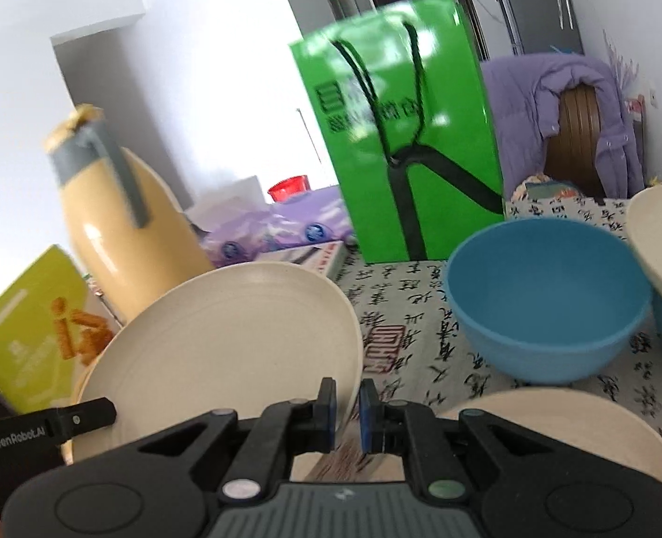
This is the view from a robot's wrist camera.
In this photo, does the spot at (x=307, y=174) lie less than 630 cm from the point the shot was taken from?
yes
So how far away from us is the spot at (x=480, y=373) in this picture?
23.4 cm
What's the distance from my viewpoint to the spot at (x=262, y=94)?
251.2 cm
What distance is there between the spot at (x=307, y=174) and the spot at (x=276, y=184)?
27.3 cm
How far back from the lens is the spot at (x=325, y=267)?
39.9 cm
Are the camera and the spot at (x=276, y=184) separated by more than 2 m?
yes
